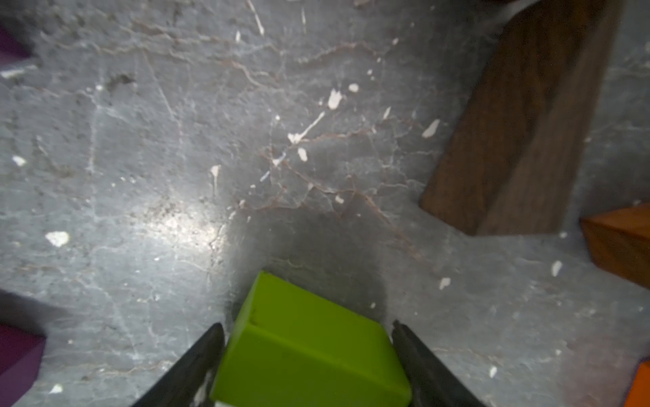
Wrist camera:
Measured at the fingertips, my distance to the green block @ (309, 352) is 2.8 cm.
